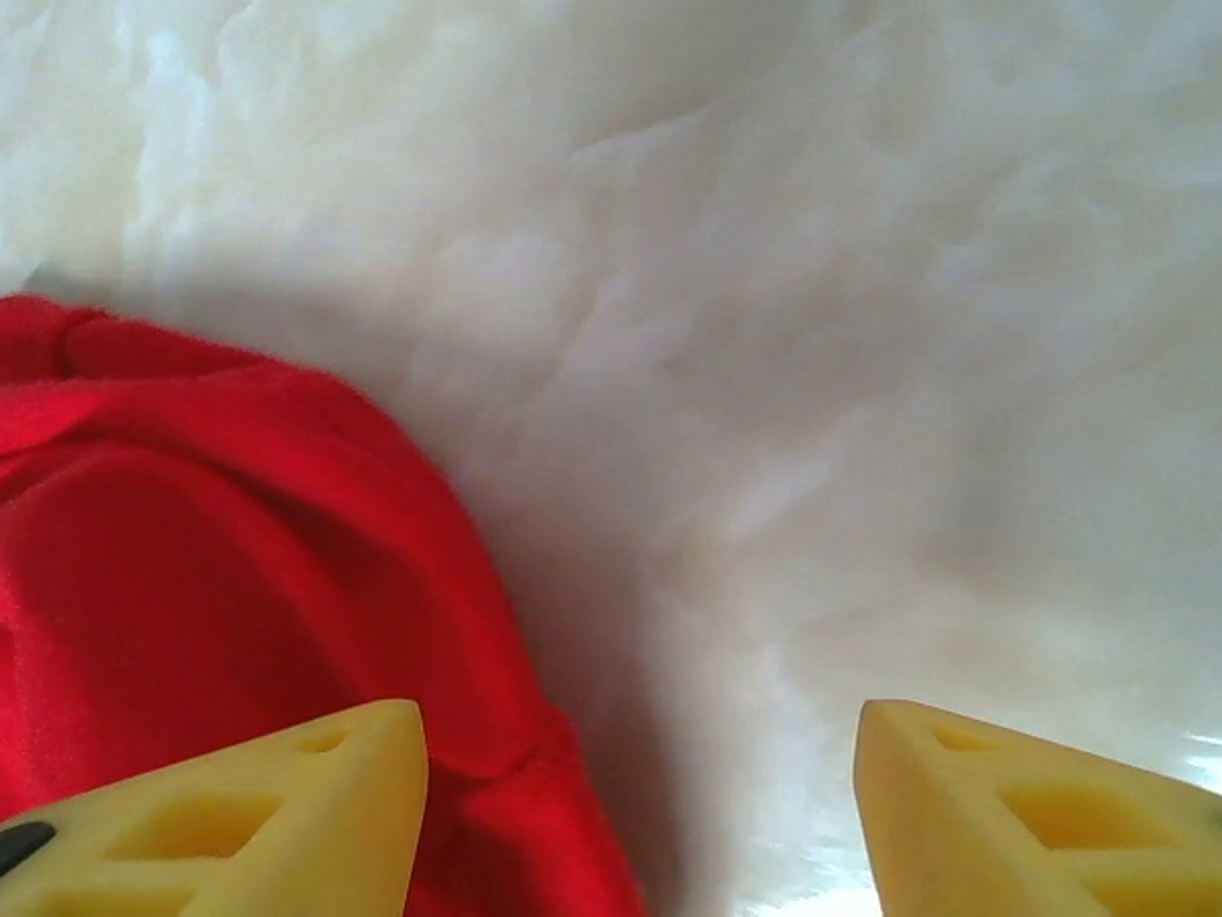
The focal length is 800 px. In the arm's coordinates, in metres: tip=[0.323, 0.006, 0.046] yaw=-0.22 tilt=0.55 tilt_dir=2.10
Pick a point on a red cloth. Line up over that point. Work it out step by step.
Red cloth: at (232, 560)
Going straight down, the gripper lands at: (728, 648)
Offset right in the picture ≈ -0.075 m
Offset up in the picture ≈ 0.014 m
Picture right, in the arm's axes = (cos(yaw), sin(yaw)) = (cos(-0.22), sin(-0.22)) = (0.976, -0.218)
Picture up, in the arm's axes = (-sin(yaw), cos(yaw)) = (0.218, 0.976)
Move = offset right * picture right + offset up * picture up = -0.075 * (0.976, -0.218) + 0.014 * (0.218, 0.976) = (-0.070, 0.030) m
Target = tip + move = (0.323, 0.006) + (-0.070, 0.030) = (0.253, 0.036) m
Length of the move = sqrt((-0.070)^2 + 0.030^2) = 0.076 m
Lined up before moving (within 0.02 m)? 0.076 >= 0.02, so no
